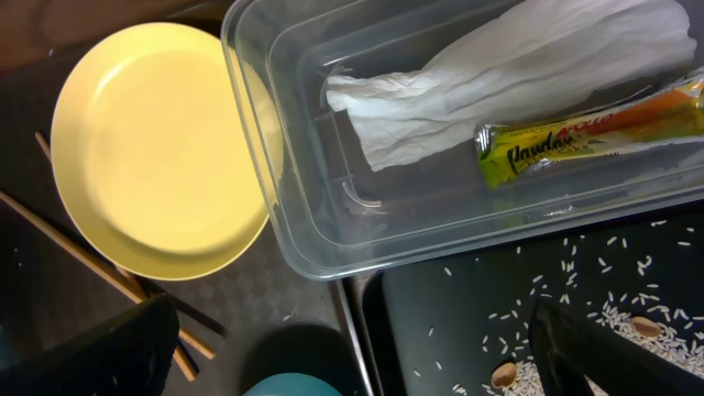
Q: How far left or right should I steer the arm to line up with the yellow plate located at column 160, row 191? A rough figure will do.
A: left by 150 mm
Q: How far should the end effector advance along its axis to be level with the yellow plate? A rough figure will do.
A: 184 mm
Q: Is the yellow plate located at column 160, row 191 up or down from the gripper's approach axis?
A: down
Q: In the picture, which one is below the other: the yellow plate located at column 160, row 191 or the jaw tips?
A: the jaw tips
